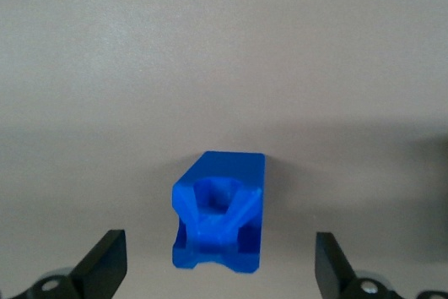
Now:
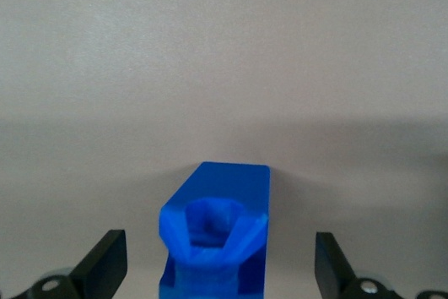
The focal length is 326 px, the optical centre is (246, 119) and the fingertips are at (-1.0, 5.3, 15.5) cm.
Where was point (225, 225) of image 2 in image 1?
[226, 200]
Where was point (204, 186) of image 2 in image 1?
[209, 168]
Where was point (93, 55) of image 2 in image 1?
[107, 58]
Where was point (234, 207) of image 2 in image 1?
[234, 184]
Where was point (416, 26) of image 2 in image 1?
[390, 29]
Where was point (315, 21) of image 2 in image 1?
[302, 26]
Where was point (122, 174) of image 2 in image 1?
[134, 163]
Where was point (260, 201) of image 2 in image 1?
[256, 179]
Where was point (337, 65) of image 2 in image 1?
[322, 64]
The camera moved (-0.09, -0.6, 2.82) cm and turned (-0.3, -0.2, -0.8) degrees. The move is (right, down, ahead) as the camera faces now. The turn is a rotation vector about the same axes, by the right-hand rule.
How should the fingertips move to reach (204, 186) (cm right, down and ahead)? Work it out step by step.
Match in image 1: (209, 168)
Lens distortion: small
With the camera's turn undone = (209, 168) rotated by (0.3, 0.2, 0.8) degrees = (210, 166)
Disparity in y = 166 - 186 = -20 px
Pixels from centre = 166 - 119 = 47 px
Depth = (focal length * move down - pixels from centre * move ahead) / disparity = (326 * (-0.6) - 47 * 2.82) / (-20) = (-195.6 - 132.54) / (-20) = -328.14 / (-20) = 16.4 cm
Right of the camera = (x - centre x) * depth / focal length = (204 - 246) * 16.4 / 326 = -2.1 cm
Down from the camera = (y - centre y) * depth / focal length = (186 - 119) * 16.4 / 326 = 3.4 cm
From the fingertips = (right, down, depth) - fingertips = (-2.1, 3.4, 16.4) - (-1.0, 5.3, 15.5) = (-1.1, -1.9, 0.9) cm
Between the fingers? no
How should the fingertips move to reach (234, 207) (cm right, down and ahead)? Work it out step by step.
Match in image 1: (234, 184)
Lens distortion: small
With the camera's turn undone = (234, 184) rotated by (0.3, 0.2, 0.8) degrees = (234, 182)
Disparity in y = 182 - 207 = -25 px
Pixels from centre = 182 - 119 = 63 px
Depth = (focal length * move down - pixels from centre * move ahead) / disparity = (326 * (-0.6) - 63 * 2.82) / (-25) = (-195.6 - 177.66) / (-25) = -373.26 / (-25) = 14.9 cm
Right of the camera = (x - centre x) * depth / focal length = (234 - 246) * 14.9 / 326 = -0.5 cm
Down from the camera = (y - centre y) * depth / focal length = (207 - 119) * 14.9 / 326 = 4.0 cm
From the fingertips = (right, down, depth) - fingertips = (-0.5, 4.0, 14.9) - (-1.0, 5.3, 15.5) = (0.5, -1.3, -0.6) cm
Between the fingers? maybe
